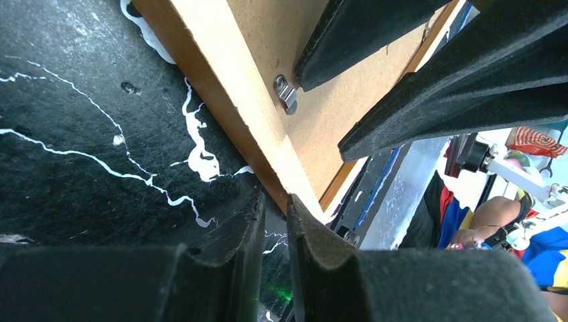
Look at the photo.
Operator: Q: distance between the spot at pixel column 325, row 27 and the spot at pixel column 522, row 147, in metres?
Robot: The distance is about 2.684 m.
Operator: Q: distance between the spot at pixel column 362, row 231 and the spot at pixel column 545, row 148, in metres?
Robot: The distance is about 2.481 m.
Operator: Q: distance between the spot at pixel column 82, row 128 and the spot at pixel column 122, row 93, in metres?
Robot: The distance is about 0.015 m.
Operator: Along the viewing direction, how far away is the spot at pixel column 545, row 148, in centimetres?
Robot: Looks like 206.0 cm.
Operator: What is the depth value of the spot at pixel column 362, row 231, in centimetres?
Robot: It's about 38.1 cm away.
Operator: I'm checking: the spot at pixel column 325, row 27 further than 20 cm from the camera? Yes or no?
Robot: No
